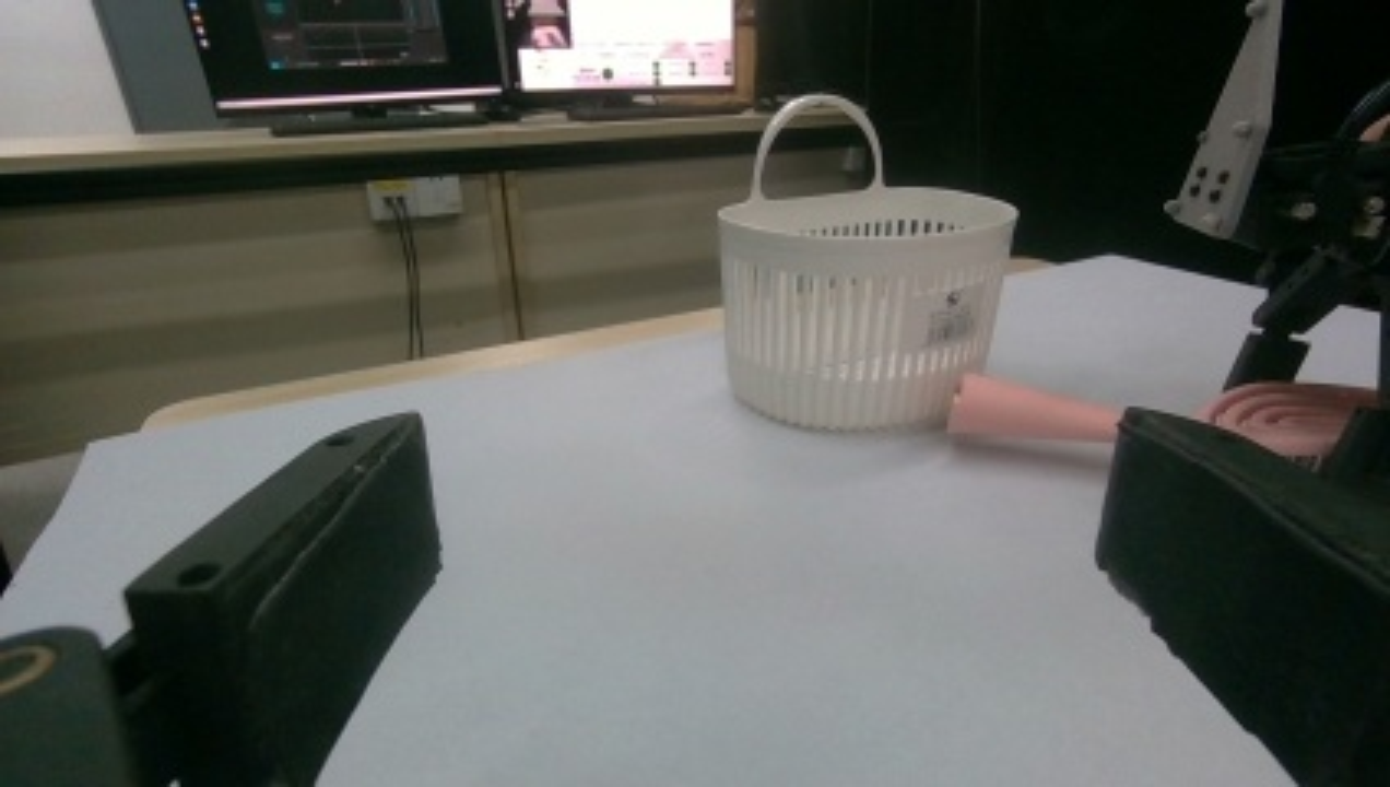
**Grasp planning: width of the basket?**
15.5 cm

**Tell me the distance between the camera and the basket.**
31.8 cm

